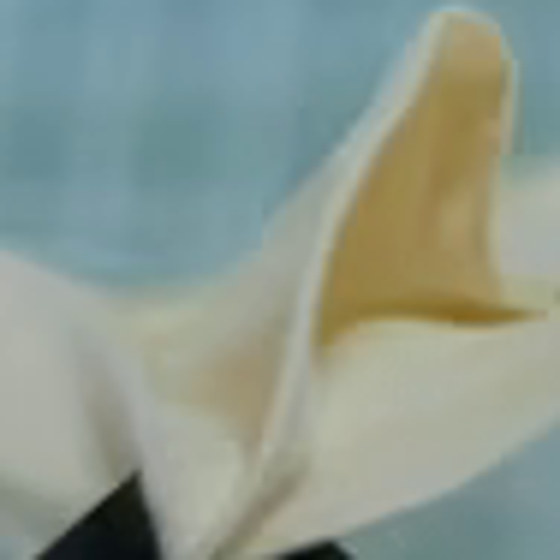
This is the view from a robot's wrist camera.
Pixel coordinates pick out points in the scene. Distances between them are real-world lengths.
| distance pixel column 187, row 282 to pixel column 235, row 223 | 33 mm |
| pixel column 235, row 223 z-depth | 596 mm |
| 3D dist pixel column 217, row 145 to pixel column 527, row 56 | 140 mm |
| depth at pixel column 187, row 282 | 598 mm |
| depth at pixel column 199, row 271 | 597 mm |
| sensor-to-pixel column 217, row 145 distance | 609 mm |
| depth of pixel column 527, row 56 | 560 mm |
